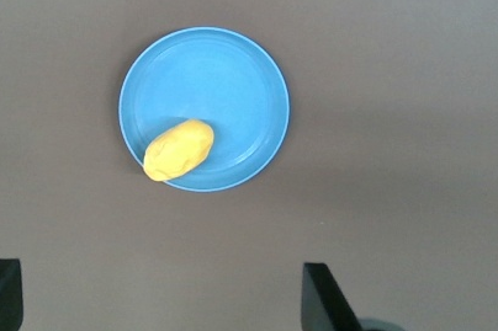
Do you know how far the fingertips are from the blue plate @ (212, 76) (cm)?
41.1
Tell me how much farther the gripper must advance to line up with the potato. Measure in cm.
36.3
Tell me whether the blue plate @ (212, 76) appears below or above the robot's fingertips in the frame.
Above
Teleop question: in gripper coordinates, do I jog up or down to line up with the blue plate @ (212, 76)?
up
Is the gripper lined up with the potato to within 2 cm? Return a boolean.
False
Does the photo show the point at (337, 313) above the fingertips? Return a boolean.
False
